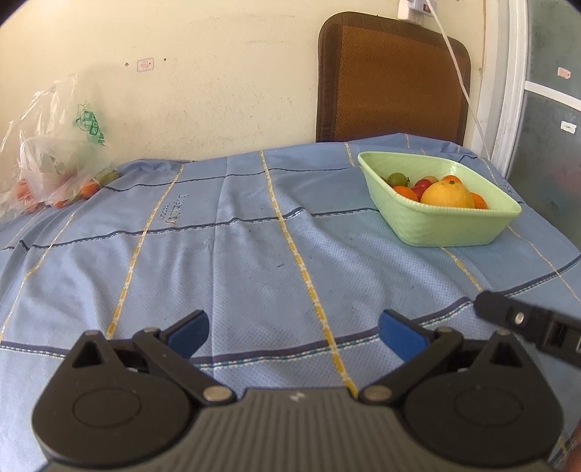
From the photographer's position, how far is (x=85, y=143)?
360 millimetres

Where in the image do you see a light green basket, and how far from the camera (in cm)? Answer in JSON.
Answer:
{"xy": [450, 227], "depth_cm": 22.8}

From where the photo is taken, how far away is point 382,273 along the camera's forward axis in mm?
217

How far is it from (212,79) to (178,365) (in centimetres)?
48.8

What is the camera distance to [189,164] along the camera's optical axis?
0.472m

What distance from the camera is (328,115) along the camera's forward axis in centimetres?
46.7

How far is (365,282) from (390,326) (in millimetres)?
93

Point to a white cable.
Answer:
(462, 86)

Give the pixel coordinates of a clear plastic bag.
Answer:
(55, 163)

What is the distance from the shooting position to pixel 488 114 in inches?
19.12

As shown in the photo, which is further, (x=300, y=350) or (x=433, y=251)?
(x=433, y=251)

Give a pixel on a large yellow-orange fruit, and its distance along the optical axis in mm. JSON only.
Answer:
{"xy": [449, 195], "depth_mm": 237}

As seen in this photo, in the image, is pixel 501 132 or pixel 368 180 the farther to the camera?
pixel 501 132

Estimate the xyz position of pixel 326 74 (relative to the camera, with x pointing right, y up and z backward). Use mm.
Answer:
(53, 317, -414)

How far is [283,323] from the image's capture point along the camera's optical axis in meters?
0.180

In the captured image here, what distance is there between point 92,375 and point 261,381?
4.16 inches

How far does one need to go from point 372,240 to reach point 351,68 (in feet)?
1.198

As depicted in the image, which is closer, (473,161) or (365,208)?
(365,208)

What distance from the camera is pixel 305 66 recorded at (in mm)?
416

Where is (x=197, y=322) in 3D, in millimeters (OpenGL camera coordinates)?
(-46, -34, -117)

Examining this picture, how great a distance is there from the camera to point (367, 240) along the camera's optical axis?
257 millimetres
